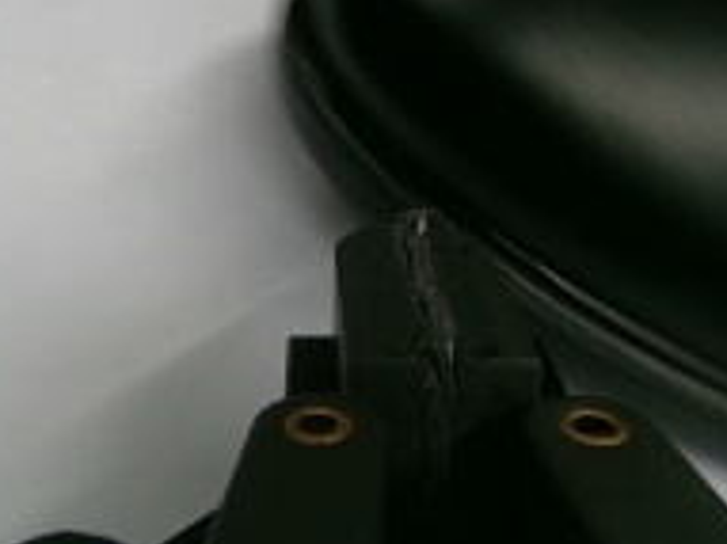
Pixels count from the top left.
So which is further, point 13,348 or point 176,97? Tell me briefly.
Between point 176,97 and point 13,348, the one that lies farther from the camera is point 176,97.

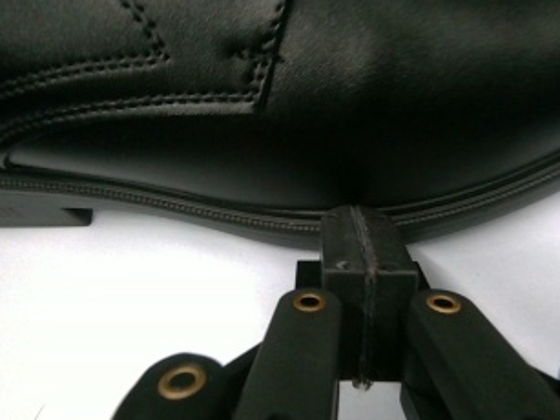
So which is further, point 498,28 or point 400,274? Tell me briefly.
Between point 400,274 and point 498,28, the one that lies farther from the camera is point 498,28.

